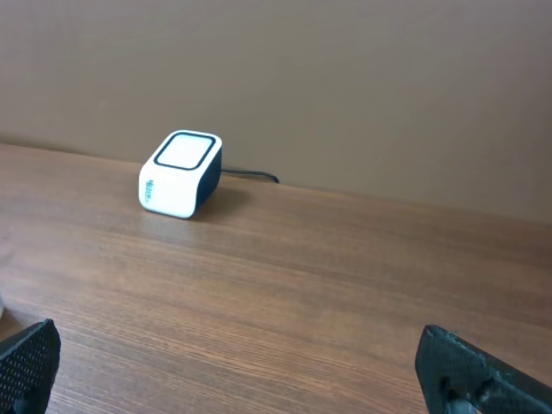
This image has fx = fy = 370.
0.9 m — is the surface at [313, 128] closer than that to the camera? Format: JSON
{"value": true}
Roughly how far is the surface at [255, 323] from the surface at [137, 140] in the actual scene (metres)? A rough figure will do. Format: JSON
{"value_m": 0.45}
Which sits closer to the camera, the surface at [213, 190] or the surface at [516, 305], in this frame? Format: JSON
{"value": "surface at [516, 305]"}
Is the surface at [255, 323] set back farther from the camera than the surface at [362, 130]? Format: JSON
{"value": false}
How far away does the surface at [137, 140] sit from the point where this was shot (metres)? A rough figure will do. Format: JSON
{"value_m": 0.65}
